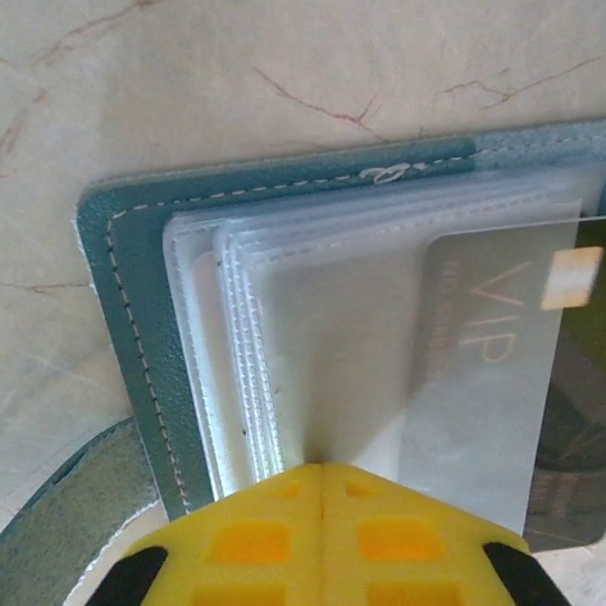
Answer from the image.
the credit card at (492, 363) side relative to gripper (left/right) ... right
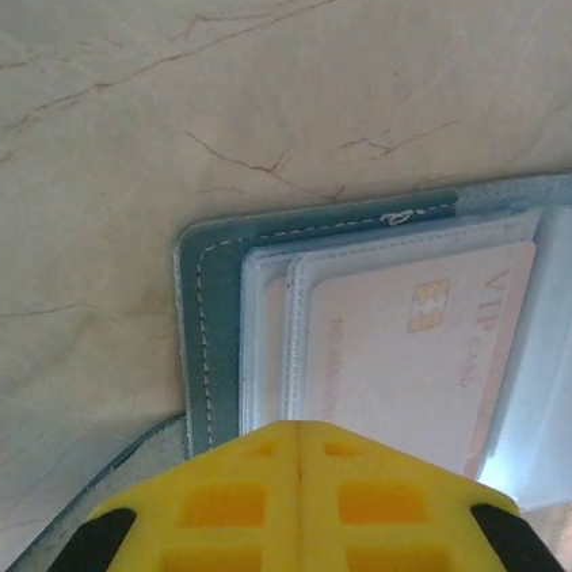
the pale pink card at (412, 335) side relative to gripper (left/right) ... right
